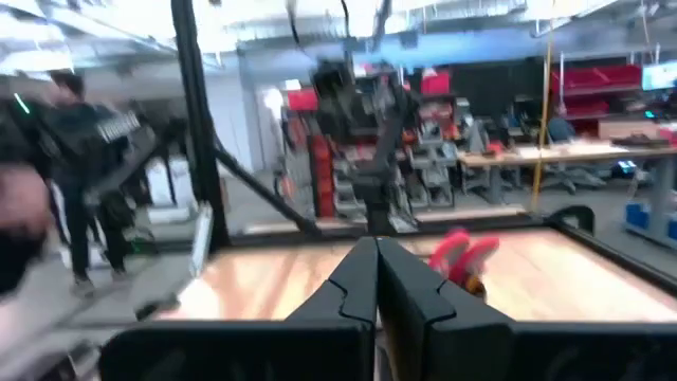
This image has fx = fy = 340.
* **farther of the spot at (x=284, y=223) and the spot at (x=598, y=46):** The spot at (x=598, y=46).
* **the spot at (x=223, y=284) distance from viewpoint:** 59.9cm.
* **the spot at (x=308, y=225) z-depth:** 75.4cm.
